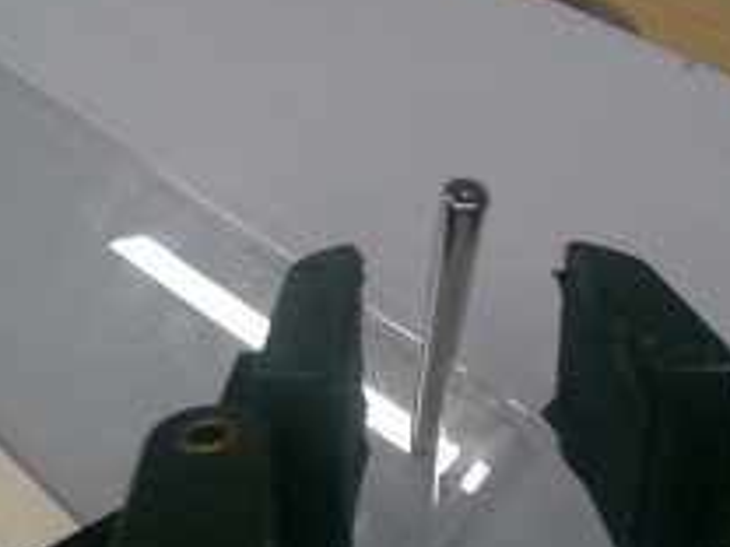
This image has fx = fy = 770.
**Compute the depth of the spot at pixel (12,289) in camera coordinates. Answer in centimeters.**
About 17.4 cm.

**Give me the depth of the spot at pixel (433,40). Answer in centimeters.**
About 22.8 cm from the camera.

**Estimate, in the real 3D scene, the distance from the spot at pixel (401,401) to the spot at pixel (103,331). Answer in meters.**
The distance is about 0.066 m.

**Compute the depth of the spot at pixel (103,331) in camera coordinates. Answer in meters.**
Somewhere near 0.167 m.

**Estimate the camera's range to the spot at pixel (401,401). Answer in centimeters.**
Around 15.8 cm.

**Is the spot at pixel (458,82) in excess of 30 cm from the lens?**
no

